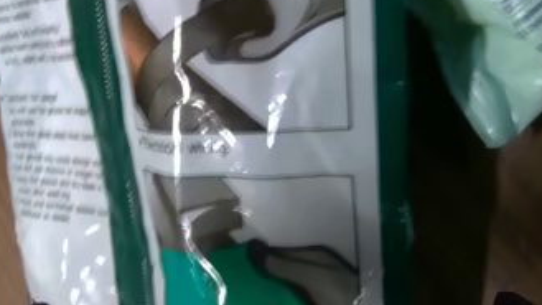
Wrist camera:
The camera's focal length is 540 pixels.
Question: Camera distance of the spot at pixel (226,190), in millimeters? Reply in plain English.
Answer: Roughly 108 mm.

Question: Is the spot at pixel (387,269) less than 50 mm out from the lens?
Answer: No.

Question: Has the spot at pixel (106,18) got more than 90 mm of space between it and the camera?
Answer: Yes.

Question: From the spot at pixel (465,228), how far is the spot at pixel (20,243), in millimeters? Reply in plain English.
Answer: 130 mm or so.

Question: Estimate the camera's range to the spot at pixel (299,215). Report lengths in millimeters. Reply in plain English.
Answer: Maybe 104 mm.

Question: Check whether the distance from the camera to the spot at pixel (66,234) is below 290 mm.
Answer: Yes.

